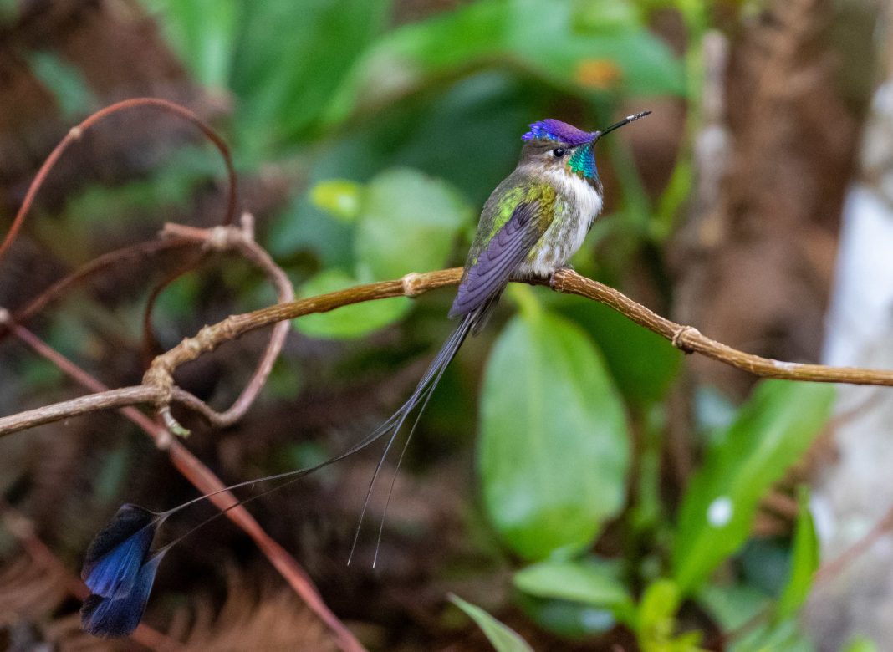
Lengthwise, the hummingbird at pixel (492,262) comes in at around 156 millimetres.
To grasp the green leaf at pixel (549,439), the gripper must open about 48 millimetres.
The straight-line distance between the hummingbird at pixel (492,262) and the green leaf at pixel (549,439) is 184 millimetres.
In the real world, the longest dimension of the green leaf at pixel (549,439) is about 77 millimetres.
